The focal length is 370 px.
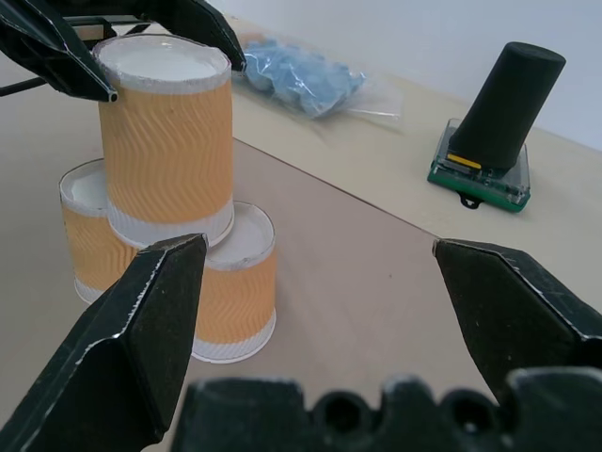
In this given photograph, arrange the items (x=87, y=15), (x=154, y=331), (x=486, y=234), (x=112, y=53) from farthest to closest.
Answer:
(x=486, y=234) → (x=87, y=15) → (x=112, y=53) → (x=154, y=331)

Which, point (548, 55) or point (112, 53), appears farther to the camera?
point (548, 55)

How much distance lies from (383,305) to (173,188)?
182 mm

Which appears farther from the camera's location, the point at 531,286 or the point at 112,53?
the point at 112,53

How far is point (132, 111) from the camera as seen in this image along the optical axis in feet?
0.51

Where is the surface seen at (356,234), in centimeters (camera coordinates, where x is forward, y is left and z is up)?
(34.5, -5.6, -0.8)

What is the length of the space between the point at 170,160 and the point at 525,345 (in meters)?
0.15

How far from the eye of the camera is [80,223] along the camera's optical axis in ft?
0.72

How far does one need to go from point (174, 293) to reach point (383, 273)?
258 millimetres

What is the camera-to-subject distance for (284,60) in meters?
0.53

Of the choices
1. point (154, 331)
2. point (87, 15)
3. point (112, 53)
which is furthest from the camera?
point (87, 15)

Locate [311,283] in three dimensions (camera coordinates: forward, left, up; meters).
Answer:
(0.291, -0.012, -0.046)

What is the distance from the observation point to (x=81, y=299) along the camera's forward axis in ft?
0.81

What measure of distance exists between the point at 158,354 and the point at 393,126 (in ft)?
1.69

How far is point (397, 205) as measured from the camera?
0.39 meters

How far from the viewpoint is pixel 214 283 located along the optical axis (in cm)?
20.5

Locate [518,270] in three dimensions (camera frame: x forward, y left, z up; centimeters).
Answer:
(7.0, -4.2, -0.9)

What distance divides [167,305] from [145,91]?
0.11 metres

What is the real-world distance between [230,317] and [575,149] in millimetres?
613

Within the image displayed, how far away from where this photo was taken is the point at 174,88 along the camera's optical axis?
15.3 cm

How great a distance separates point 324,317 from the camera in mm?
268

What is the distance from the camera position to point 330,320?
0.878 feet

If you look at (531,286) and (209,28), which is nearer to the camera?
(531,286)
